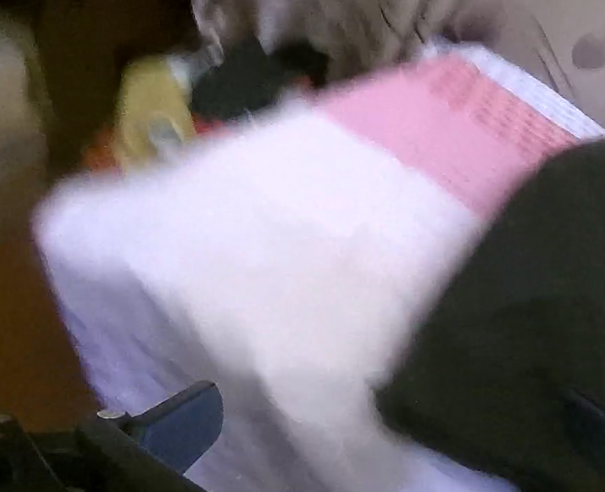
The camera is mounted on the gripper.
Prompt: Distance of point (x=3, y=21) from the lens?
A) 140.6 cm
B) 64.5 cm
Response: B

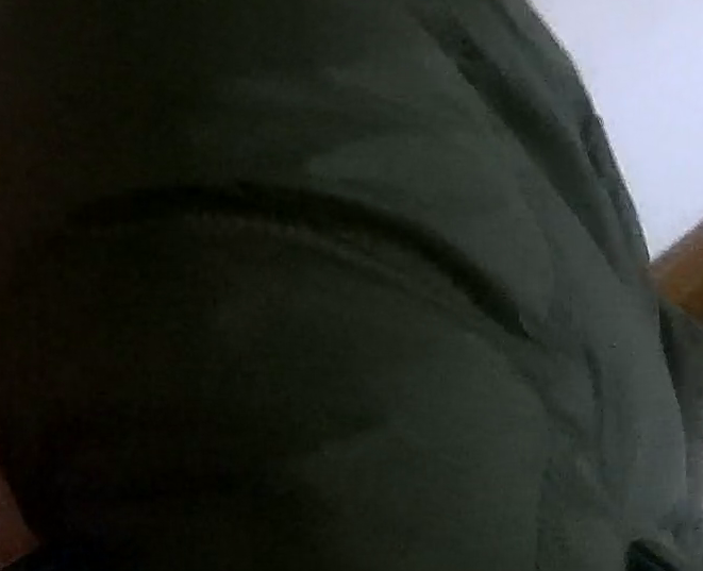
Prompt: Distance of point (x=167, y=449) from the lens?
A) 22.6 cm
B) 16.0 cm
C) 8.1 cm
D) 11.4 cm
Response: D

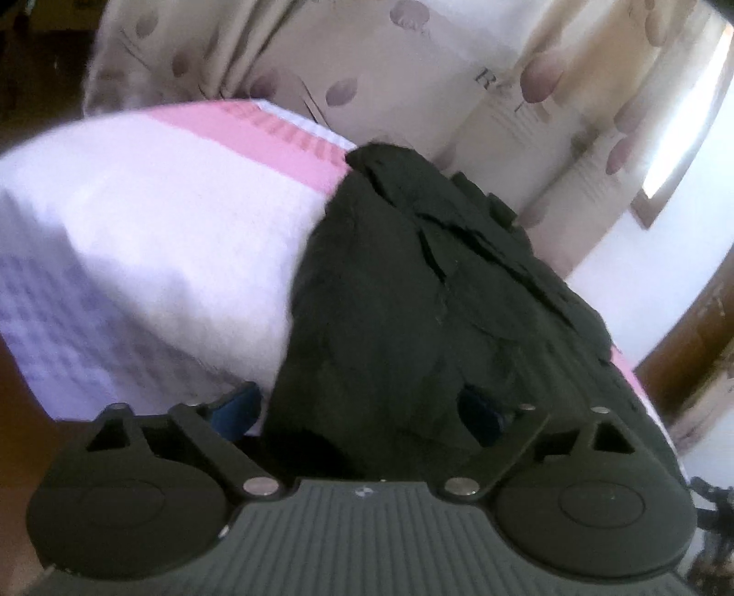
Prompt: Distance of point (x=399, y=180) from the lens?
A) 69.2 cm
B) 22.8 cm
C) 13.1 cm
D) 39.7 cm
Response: D

